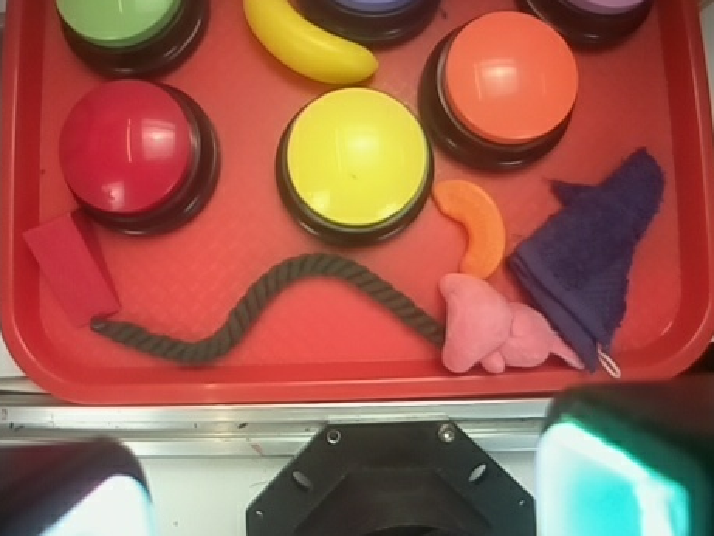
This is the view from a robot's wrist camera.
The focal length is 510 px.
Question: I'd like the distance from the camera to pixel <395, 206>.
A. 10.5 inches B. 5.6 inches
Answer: A

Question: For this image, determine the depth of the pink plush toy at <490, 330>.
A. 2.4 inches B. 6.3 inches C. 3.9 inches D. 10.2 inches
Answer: D

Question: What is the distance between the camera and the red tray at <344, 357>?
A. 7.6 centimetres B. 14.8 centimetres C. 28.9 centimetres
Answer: C

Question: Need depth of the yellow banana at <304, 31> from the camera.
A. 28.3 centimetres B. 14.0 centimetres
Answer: A

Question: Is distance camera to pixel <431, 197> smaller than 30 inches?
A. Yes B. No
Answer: A

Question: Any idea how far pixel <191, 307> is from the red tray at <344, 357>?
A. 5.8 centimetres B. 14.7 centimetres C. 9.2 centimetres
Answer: C

